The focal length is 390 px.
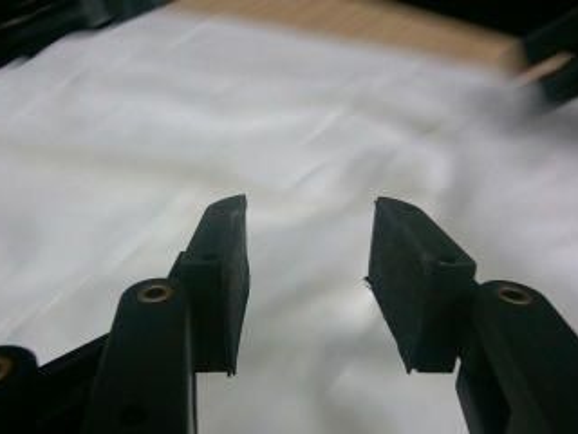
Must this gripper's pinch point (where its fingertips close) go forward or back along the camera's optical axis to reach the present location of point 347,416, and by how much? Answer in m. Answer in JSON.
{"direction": "forward", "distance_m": 0.083}

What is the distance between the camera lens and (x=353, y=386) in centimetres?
20.5

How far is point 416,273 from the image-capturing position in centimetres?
7.9

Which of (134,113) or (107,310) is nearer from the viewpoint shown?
(107,310)

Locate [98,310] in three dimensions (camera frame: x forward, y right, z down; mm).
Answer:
(238, -118, 58)

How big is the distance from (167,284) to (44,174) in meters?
0.302

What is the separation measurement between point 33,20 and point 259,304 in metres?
2.149

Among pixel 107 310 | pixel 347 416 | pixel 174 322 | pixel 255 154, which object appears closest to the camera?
pixel 174 322

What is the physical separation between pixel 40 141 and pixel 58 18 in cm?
184.8

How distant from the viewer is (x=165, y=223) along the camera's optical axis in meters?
0.277

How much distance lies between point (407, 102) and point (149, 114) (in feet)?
0.765

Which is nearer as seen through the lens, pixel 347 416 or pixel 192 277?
pixel 192 277

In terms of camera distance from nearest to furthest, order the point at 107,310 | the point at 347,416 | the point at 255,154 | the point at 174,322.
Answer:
the point at 174,322
the point at 347,416
the point at 107,310
the point at 255,154

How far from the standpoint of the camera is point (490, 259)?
0.244 metres

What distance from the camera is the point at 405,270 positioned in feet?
0.279

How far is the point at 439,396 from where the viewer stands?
0.201m

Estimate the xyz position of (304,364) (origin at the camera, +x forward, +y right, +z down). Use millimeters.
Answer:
(213, 8, 80)

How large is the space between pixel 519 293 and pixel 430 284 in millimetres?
15

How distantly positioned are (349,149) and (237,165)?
0.295ft

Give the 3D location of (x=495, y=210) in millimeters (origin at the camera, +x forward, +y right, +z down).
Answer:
(266, 138, -4)

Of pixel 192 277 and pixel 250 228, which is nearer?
pixel 192 277

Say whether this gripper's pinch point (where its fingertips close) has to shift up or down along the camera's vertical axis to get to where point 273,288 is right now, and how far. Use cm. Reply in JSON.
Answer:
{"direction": "down", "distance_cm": 3.6}

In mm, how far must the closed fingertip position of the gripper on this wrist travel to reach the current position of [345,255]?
143

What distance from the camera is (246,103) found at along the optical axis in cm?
36.0

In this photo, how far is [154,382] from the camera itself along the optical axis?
5.2 cm

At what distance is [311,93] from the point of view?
366 millimetres

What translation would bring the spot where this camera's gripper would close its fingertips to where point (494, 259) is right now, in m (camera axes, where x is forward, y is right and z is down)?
(0.130, 0.120, 0.018)
